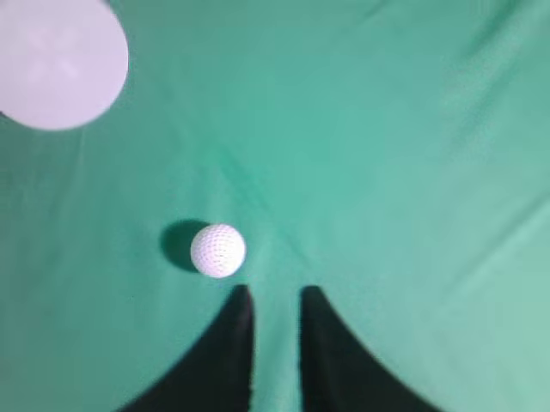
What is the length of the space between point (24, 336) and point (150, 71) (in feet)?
0.779

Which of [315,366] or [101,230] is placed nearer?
[315,366]

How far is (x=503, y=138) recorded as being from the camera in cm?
37.5

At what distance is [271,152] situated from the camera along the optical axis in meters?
0.364

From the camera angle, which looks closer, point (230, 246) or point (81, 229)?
point (230, 246)

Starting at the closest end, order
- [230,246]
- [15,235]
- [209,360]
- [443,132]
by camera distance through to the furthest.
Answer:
[209,360]
[230,246]
[15,235]
[443,132]

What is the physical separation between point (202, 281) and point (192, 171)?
92mm

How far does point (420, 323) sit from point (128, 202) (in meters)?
0.260

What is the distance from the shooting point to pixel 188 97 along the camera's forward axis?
14.52 inches

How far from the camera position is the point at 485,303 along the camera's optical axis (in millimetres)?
351

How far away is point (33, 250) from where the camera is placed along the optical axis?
34.1 cm

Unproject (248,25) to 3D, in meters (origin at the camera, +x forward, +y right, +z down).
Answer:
(0.383, -0.025, -0.150)

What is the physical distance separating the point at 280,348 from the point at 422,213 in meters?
0.163

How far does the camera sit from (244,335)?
0.287 ft

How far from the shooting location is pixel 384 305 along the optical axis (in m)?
0.347

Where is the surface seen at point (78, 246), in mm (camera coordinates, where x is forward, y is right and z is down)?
(343, -160, 45)

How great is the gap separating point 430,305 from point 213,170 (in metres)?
0.212

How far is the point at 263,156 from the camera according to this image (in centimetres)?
36.3

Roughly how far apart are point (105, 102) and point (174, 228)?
0.407 feet

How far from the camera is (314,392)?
86mm

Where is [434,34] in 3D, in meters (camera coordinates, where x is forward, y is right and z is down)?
(0.389, 0.144, -0.143)

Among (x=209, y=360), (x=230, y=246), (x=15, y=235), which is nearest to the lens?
(x=209, y=360)

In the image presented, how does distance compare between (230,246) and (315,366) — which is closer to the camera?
(315,366)
